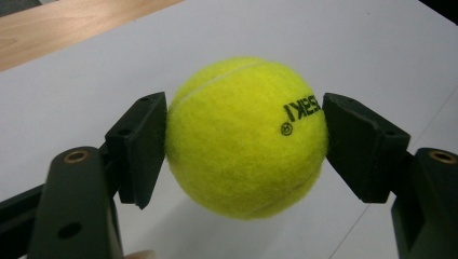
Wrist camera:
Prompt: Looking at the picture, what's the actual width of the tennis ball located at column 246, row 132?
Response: 6.7 cm

